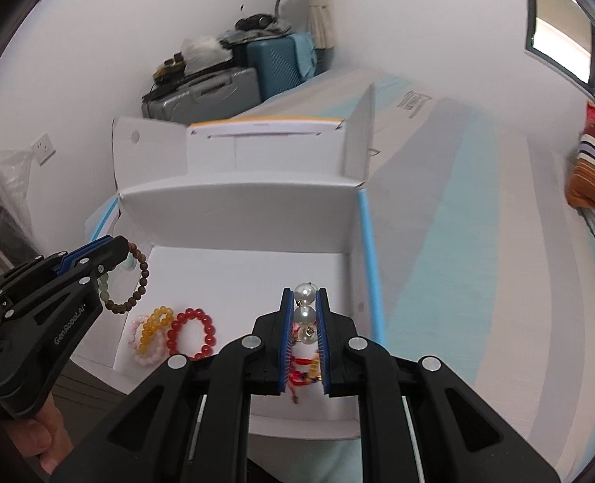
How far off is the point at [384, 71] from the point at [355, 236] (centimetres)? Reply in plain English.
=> The real-world distance between the point at [355, 236] and the point at [384, 71] is approximately 113 centimetres.
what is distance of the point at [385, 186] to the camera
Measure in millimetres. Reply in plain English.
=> The estimated depth of the point at [385, 186] from the camera is 438 millimetres.
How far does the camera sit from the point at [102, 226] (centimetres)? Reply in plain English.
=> The point at [102, 226] sits 24 centimetres from the camera.
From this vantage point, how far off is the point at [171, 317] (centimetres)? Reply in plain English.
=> The distance between the lens and the point at [171, 317] is 28 centimetres.
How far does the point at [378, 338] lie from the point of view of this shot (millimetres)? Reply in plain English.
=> The depth of the point at [378, 338] is 149 millimetres.
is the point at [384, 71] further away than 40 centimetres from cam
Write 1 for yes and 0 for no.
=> 1
